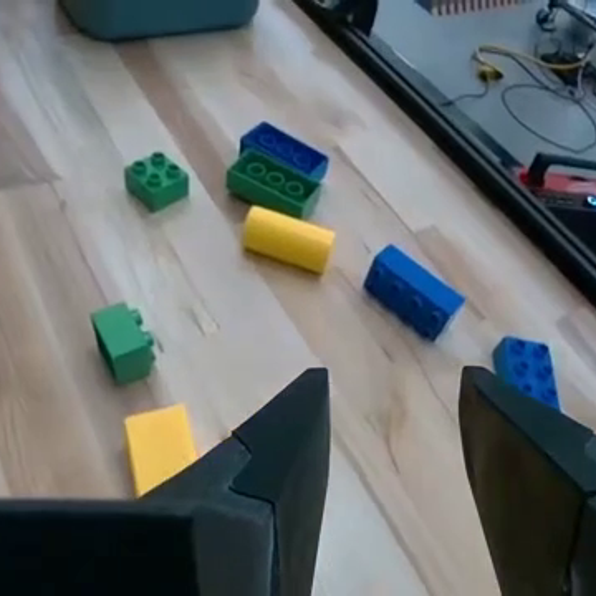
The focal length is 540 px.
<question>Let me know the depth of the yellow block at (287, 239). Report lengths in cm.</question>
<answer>36.4</answer>
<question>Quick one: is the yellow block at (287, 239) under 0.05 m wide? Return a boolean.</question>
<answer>True</answer>
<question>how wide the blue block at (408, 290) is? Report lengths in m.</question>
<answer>0.036</answer>
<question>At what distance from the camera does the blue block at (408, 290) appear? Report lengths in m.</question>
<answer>0.354</answer>
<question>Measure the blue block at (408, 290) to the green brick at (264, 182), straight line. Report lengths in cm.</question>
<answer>14.0</answer>
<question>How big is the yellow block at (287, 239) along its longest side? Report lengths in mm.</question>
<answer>60</answer>
